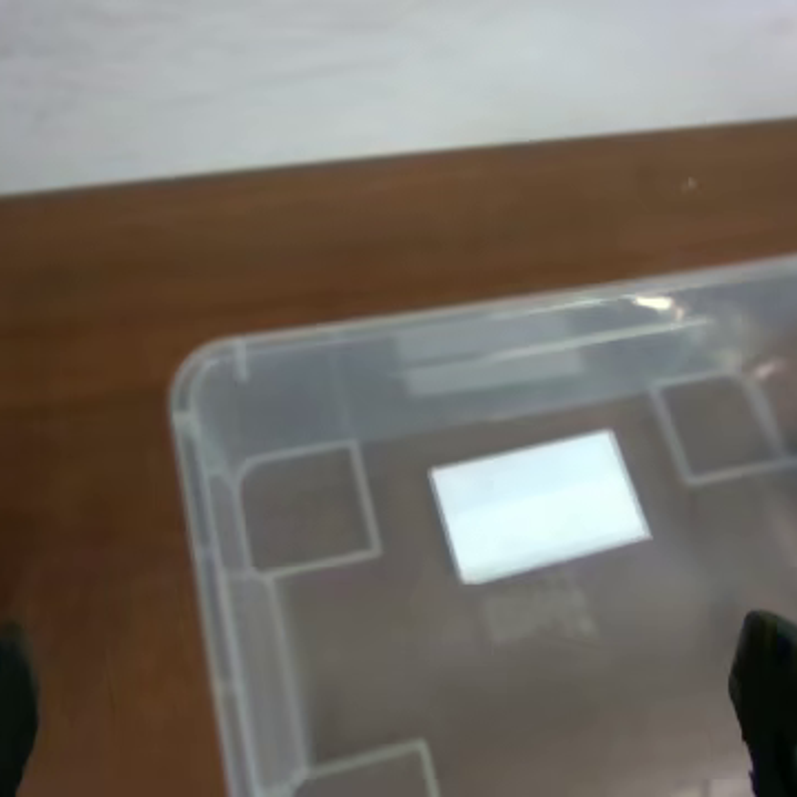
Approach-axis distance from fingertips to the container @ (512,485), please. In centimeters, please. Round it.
Roughly 31 centimeters
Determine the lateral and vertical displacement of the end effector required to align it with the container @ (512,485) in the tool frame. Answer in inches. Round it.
Right 3 inches, down 7 inches
